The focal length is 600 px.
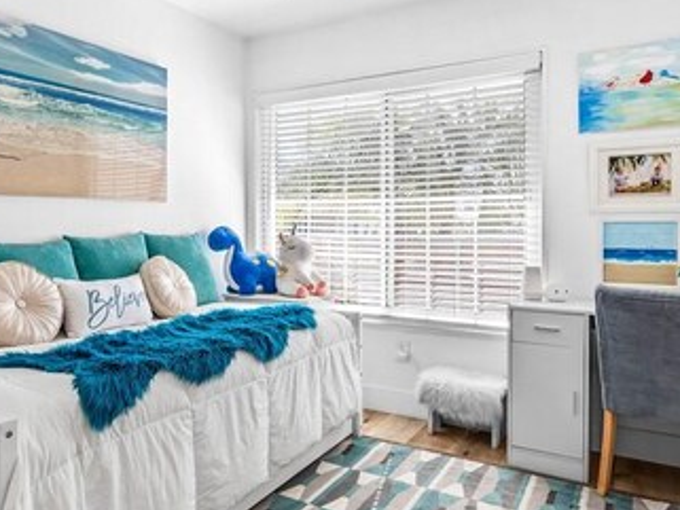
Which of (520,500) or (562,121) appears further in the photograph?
(562,121)

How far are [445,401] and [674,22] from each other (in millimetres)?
2181

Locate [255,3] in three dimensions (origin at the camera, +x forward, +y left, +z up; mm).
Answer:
(3560, 525, 1525)

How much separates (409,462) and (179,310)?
134cm

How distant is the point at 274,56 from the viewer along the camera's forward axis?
4131 millimetres

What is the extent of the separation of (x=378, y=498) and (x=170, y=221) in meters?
1.99

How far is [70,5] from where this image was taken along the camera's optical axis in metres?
2.83

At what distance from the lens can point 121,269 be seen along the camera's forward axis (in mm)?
2892

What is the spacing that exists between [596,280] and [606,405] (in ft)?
2.68

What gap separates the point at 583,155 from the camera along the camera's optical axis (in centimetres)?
326

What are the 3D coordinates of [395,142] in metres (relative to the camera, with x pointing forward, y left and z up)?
(3.80, -0.33, 0.71)

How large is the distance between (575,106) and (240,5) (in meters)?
2.00

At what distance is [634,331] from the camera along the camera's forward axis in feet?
8.23

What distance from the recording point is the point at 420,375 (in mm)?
3470

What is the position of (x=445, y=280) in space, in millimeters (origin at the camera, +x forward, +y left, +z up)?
(3684, -618, -152)

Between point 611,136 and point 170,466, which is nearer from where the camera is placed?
point 170,466

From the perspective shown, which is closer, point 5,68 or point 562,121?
point 5,68

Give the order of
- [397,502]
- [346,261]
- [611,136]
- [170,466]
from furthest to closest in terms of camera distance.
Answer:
[346,261] > [611,136] > [397,502] > [170,466]

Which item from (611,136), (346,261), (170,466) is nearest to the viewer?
(170,466)

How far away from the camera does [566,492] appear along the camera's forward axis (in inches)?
106

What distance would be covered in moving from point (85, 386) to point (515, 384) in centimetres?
204

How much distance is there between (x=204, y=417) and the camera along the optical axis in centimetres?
199

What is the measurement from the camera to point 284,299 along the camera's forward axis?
11.4 ft
